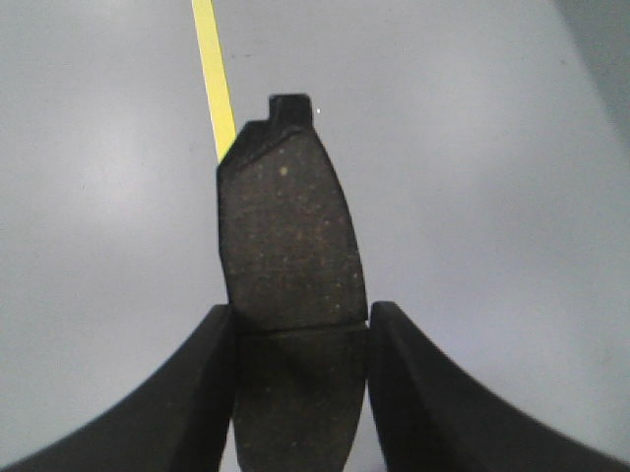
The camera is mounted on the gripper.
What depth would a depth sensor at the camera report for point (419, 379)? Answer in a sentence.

From the viewpoint of this photo, point (419, 379) is 8.3 centimeters away.

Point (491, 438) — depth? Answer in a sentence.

Point (491, 438) is at a depth of 6.6 centimeters.

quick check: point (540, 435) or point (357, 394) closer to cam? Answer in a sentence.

Comparing point (540, 435) and point (357, 394), the smaller distance from the camera belongs to point (540, 435).

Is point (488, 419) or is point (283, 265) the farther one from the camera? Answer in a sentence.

Between point (488, 419) and point (283, 265), the one lying at greater depth is point (283, 265).

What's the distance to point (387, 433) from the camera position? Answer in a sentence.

The distance from the camera to point (387, 433) comes out to 10.3 centimeters.

